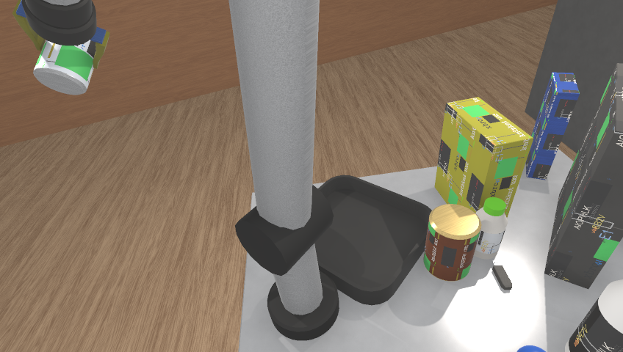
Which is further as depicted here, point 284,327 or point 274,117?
point 284,327

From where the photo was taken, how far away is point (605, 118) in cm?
46.3

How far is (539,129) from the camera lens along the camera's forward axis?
0.686 meters

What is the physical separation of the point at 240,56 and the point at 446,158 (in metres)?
0.511

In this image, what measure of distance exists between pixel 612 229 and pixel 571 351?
6.59 inches

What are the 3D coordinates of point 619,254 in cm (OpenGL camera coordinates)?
(50.6, -12.8, -56.1)

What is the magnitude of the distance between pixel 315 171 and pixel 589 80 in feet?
5.317

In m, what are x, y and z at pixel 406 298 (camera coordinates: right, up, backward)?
(0.151, -0.195, -0.544)

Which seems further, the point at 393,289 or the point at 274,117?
the point at 393,289

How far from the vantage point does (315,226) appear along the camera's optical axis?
412 mm

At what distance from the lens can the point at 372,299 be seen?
531 millimetres

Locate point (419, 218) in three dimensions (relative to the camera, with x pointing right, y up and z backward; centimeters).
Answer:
(21.2, -8.3, -66.8)

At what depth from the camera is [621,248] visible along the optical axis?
56.9 cm

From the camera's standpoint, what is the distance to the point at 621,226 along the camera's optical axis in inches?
17.31

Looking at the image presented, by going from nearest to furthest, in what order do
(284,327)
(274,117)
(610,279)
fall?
(274,117) → (284,327) → (610,279)

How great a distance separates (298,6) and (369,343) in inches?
17.91

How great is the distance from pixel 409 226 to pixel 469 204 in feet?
0.372

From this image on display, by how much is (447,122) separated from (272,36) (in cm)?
47.8

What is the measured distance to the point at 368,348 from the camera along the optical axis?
0.489 m

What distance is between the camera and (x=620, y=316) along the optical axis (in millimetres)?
357

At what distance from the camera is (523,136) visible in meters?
0.508

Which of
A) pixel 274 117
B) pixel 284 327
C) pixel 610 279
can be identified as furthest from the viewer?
pixel 610 279

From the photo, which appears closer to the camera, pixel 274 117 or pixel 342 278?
pixel 274 117
